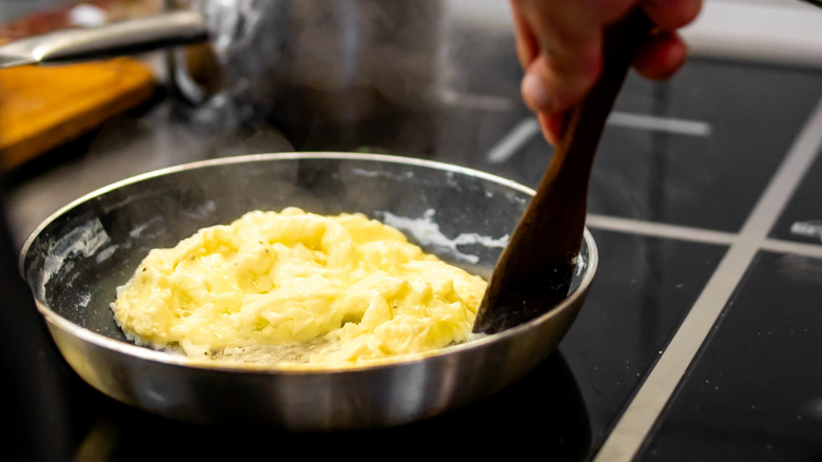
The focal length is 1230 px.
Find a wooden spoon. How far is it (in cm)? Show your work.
Pixel: (559, 199)
Edge pixels: (502, 329), (638, 10)
Size in the image = √((638 − 502)² + (329 − 10)²) = 347 px
Actual size ≈ 14.7 cm
Depth = focal length × actual size / size in the image = 1230 × 14.7 / 347 = 52.1 cm
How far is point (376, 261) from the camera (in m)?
0.59
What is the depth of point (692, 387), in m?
0.54
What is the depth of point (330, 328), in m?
0.55
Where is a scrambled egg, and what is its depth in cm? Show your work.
Pixel: (298, 293)
Edge pixels: (118, 293), (482, 293)
Size in the image = 482 − 118 = 364 px
Actual size ≈ 16.4 cm
Depth = focal length × actual size / size in the image = 1230 × 16.4 / 364 = 55.4 cm
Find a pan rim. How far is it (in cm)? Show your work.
Pixel: (301, 370)
Edge pixels: (23, 273), (597, 265)
Size in the image = √((597 − 23)² + (273 − 265)²) = 574 px
Actual size ≈ 21.5 cm
Depth = focal length × actual size / size in the image = 1230 × 21.5 / 574 = 46.1 cm
